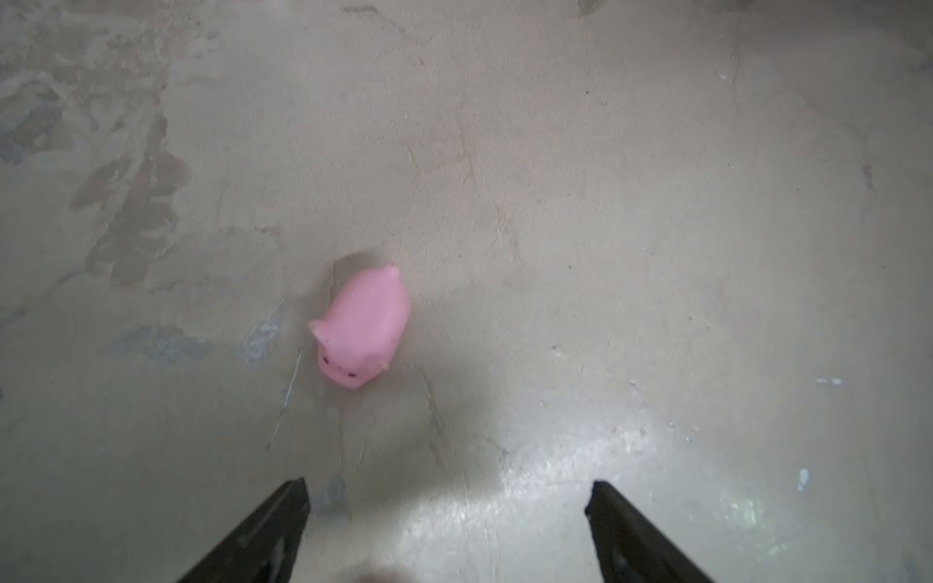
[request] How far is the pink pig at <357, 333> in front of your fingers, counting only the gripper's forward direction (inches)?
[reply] 1.6in
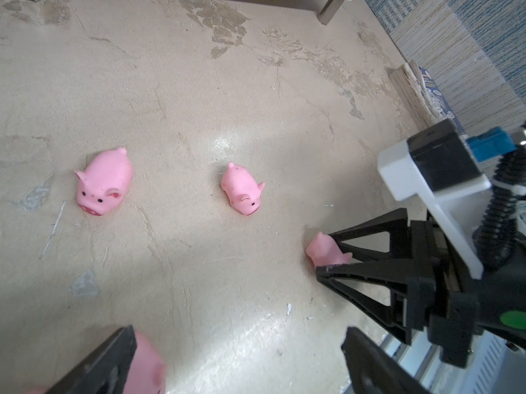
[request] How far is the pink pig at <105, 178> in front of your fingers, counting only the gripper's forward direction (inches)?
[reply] 3.4in
